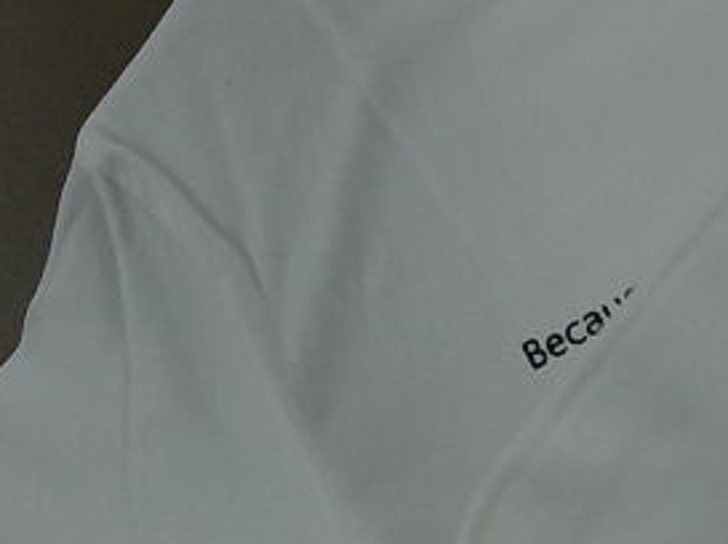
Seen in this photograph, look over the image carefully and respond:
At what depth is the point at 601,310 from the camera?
344mm

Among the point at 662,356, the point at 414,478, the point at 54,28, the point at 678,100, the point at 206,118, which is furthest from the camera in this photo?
the point at 54,28

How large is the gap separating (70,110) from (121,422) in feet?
0.360

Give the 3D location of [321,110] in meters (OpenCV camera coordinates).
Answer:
(-0.013, -0.051, 0.388)

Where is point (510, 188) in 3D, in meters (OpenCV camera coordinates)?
(0.043, -0.025, 0.358)

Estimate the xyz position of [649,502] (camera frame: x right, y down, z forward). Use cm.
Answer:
(5.0, 4.0, 21.6)

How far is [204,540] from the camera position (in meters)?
0.405

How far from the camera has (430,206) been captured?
37.0cm

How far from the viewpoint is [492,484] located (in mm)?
216

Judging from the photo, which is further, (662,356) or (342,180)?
(342,180)

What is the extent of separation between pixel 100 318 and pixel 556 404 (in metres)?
0.234

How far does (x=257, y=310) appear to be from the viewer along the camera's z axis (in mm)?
397

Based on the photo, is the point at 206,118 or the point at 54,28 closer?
the point at 206,118

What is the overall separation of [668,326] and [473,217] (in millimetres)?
135

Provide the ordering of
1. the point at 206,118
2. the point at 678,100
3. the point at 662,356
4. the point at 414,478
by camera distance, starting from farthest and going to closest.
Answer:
1. the point at 206,118
2. the point at 414,478
3. the point at 678,100
4. the point at 662,356

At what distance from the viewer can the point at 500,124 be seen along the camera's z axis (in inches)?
14.16

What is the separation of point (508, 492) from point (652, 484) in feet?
0.089

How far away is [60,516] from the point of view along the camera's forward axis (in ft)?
1.420

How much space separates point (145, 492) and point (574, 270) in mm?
166

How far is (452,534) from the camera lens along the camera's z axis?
365 millimetres

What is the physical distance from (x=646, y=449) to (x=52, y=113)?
282 millimetres

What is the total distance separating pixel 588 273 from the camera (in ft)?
1.138
